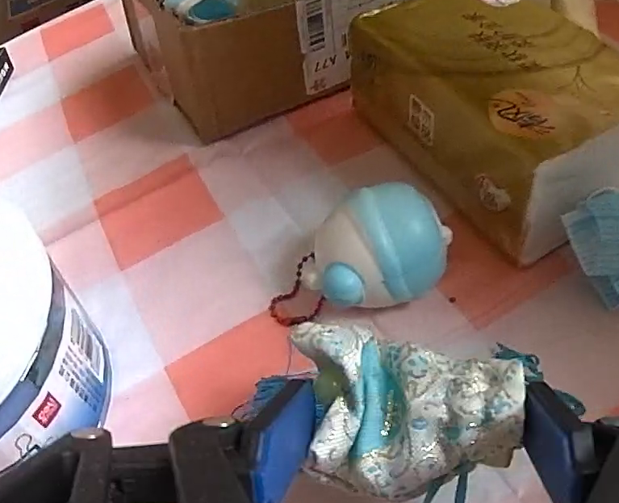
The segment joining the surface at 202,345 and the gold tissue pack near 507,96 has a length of 15.6 centimetres.
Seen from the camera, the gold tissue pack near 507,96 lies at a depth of 22.1 centimetres.
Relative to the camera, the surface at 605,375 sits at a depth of 20.4 centimetres.
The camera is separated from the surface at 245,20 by 26.7 centimetres.
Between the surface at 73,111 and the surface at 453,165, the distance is 24.4 centimetres.
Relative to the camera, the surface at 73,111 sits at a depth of 35.7 centimetres.
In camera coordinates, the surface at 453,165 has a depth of 24.8 centimetres.
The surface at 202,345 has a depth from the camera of 23.7 centimetres.
